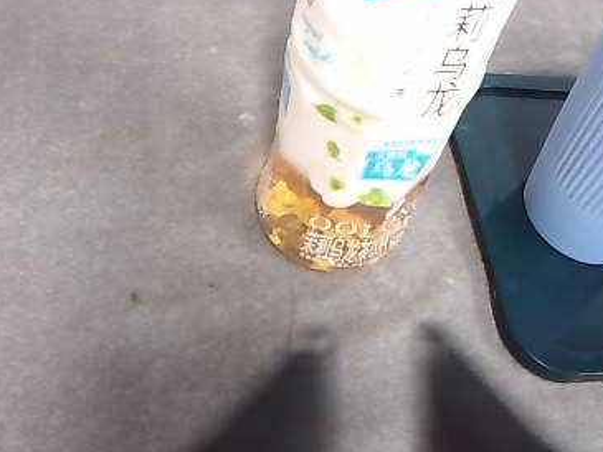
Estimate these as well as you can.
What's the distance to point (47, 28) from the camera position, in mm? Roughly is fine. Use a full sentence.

From the viewpoint of this photo, point (47, 28) is 349 mm away.

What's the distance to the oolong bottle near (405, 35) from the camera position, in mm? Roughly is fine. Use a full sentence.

From the viewpoint of this photo, the oolong bottle near (405, 35) is 198 mm away.

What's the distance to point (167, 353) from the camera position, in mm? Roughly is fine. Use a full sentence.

From the viewpoint of this photo, point (167, 353) is 280 mm away.

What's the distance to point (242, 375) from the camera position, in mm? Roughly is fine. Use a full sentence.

From the viewpoint of this photo, point (242, 375) is 280 mm away.

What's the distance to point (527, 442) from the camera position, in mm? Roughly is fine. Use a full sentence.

From the viewpoint of this photo, point (527, 442) is 84 mm away.

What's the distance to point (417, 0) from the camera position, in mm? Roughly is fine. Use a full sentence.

From the viewpoint of this photo, point (417, 0) is 187 mm away.

